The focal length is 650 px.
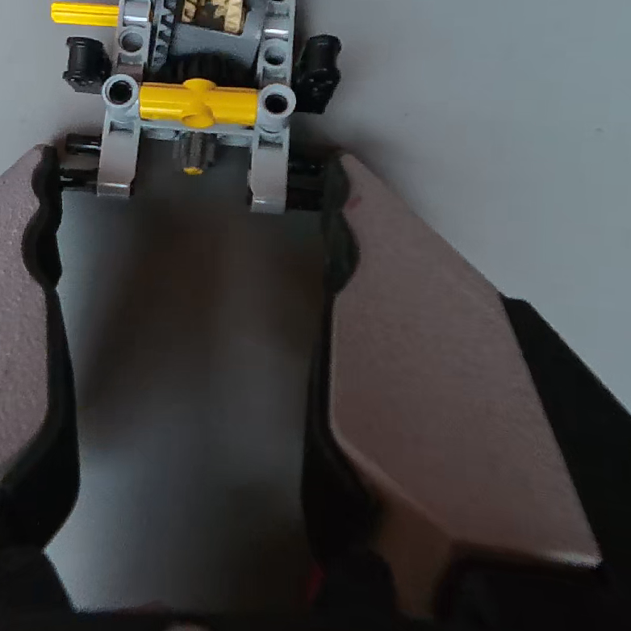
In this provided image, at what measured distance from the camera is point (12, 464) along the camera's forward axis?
6.7cm

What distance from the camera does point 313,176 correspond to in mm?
145

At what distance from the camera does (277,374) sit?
0.149 metres

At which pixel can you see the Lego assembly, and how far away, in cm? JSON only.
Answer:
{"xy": [203, 60], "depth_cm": 13.1}

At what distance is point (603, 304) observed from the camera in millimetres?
164

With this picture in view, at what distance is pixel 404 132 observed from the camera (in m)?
0.157

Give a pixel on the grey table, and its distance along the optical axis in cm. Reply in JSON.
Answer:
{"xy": [552, 110], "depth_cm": 16.4}

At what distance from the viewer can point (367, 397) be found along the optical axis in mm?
82

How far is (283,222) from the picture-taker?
0.493 ft

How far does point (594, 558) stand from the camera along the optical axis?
2.81 inches

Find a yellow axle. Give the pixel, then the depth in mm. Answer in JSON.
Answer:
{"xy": [85, 13], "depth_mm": 132}
